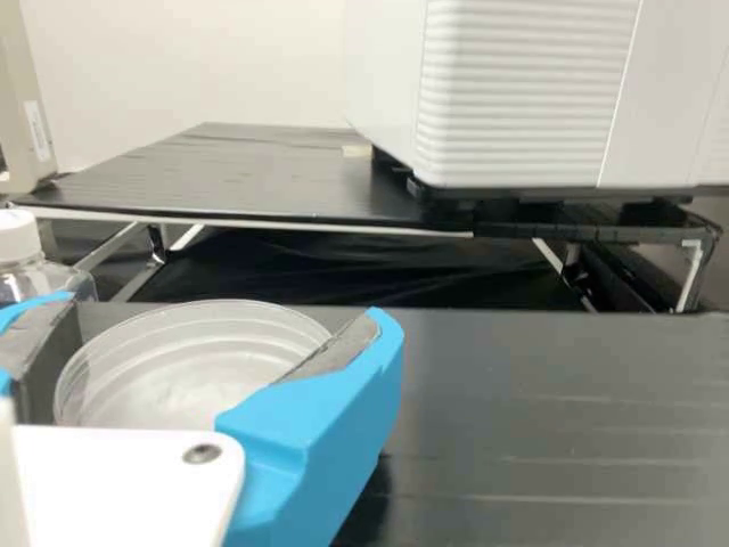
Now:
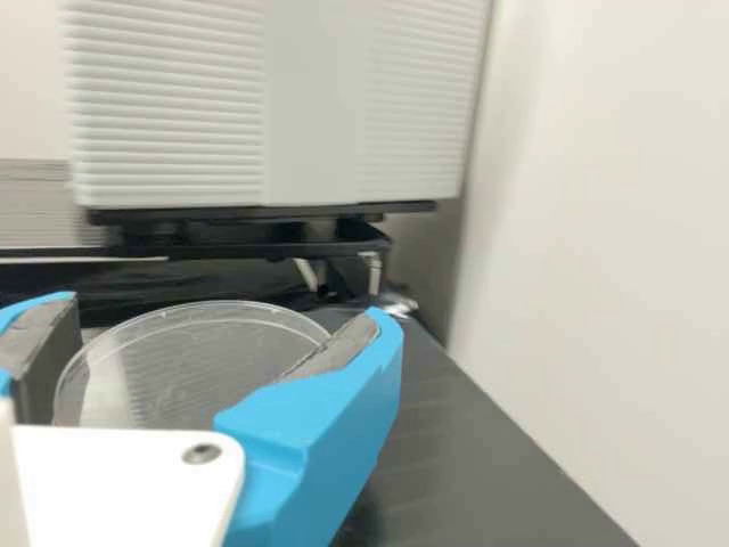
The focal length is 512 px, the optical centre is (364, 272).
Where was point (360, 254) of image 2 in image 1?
[683, 243]
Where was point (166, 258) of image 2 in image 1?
[470, 234]
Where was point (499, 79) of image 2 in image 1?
out of view
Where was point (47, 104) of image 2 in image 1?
[298, 73]
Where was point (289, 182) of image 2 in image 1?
[627, 162]
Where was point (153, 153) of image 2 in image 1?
[501, 131]
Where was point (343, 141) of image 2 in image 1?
[695, 115]
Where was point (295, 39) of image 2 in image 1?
[669, 0]
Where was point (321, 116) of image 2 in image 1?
[678, 87]
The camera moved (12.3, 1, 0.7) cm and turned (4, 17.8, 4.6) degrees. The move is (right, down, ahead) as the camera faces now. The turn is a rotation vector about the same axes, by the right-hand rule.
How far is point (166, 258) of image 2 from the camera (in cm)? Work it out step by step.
In image 1: (470, 234)
Lens distortion: small
Corrected for the turn = (470, 234) rotated by (-4, -17.8, -4.6) degrees = (307, 268)
Shift in x = 307 - 166 = 141 px
Pixels from centre = 307 - 364 = -57 px
Depth = (focal length * move right - pixels from centre * move ahead) / shift = (512 * 12.3 - (-57) * 0.7) / 141 = (6297.6 - (-39.9)) / 141 = 6337.5 / 141 = 44.9 cm
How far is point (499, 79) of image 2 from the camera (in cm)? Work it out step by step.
In image 1: out of view, so can't triangulate
Depth by eye: about 45.3 cm
